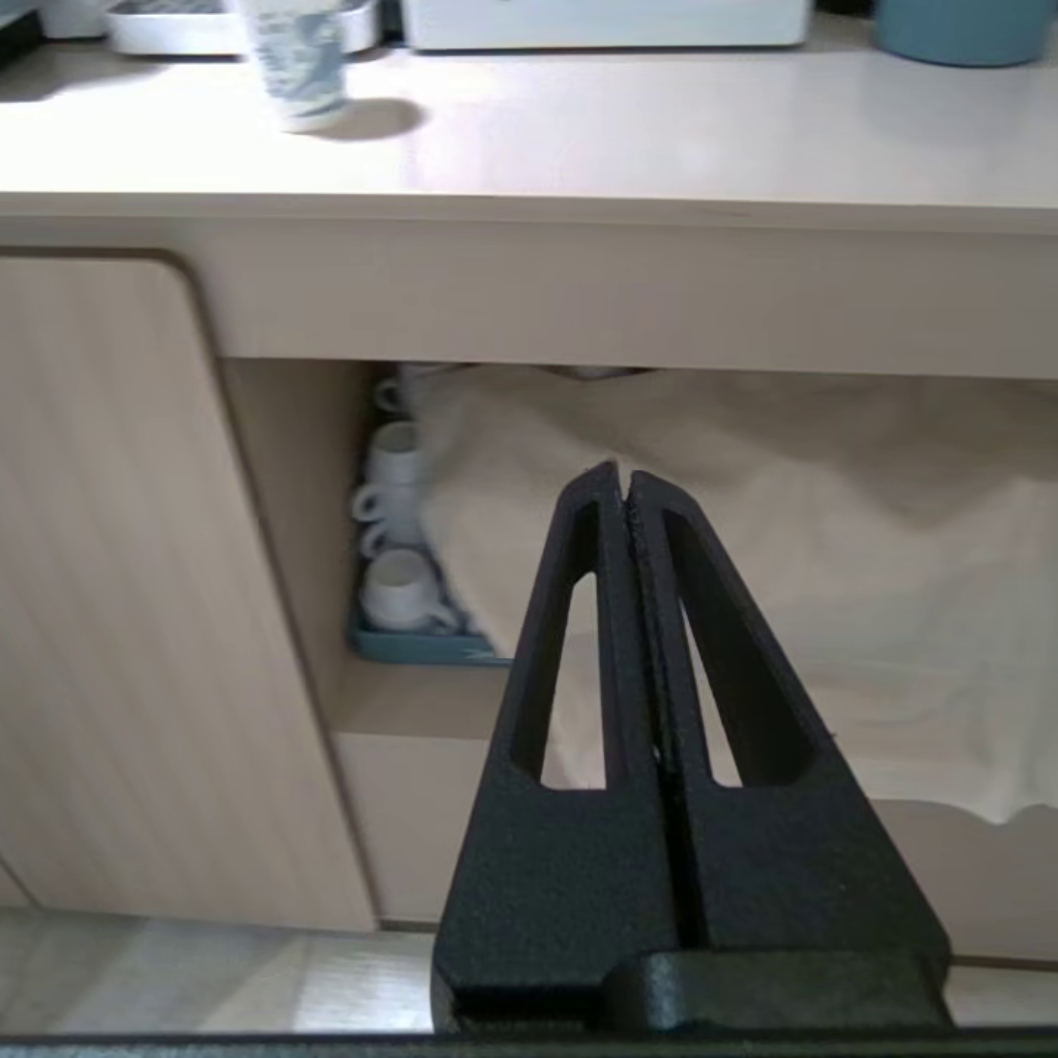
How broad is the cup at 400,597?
7.5 cm
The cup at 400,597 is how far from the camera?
87.3 cm
